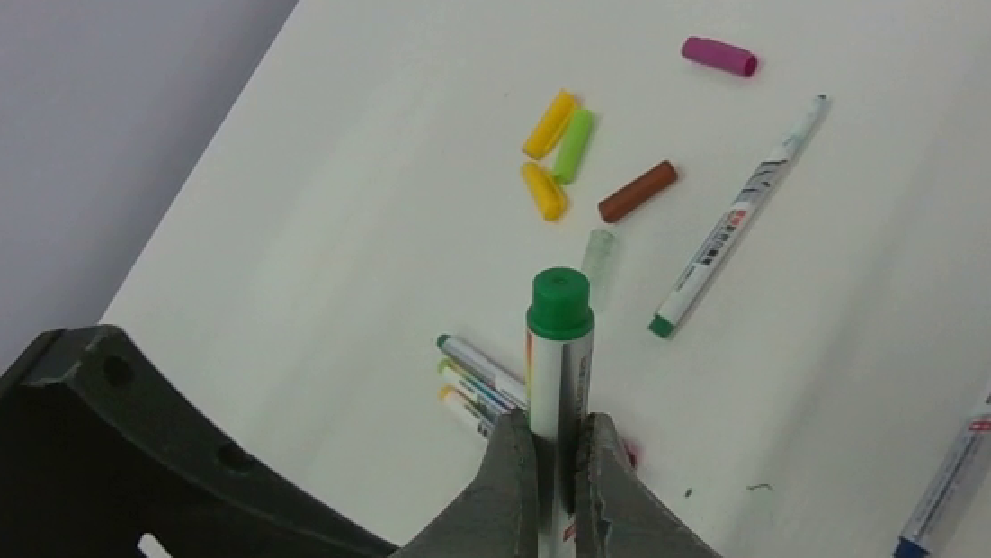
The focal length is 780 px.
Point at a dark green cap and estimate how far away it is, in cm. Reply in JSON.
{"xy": [560, 317], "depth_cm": 11.6}
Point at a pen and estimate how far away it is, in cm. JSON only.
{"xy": [963, 470], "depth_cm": 26.2}
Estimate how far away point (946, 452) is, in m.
0.269
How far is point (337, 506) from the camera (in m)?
0.425
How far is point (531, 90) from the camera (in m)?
0.466
